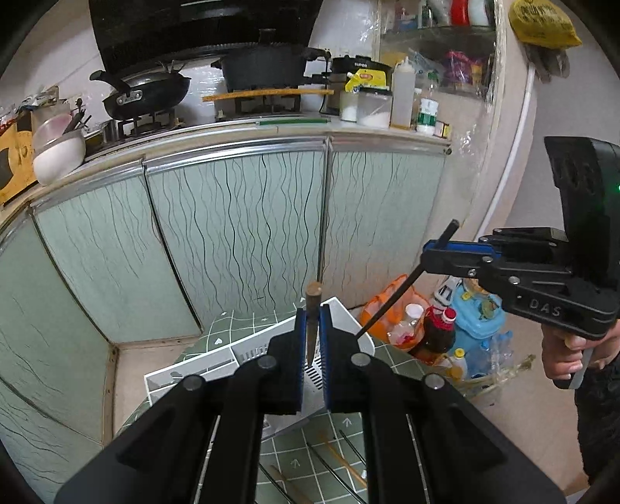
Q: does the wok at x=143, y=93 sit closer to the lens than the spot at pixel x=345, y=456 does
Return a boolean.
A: false
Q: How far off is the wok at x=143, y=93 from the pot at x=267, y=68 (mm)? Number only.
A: 380
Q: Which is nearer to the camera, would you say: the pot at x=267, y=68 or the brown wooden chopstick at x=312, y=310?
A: brown wooden chopstick
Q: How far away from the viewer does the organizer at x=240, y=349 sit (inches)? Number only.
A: 9.3
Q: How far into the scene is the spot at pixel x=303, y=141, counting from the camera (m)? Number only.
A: 0.520
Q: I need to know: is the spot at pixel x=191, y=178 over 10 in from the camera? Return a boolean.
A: true
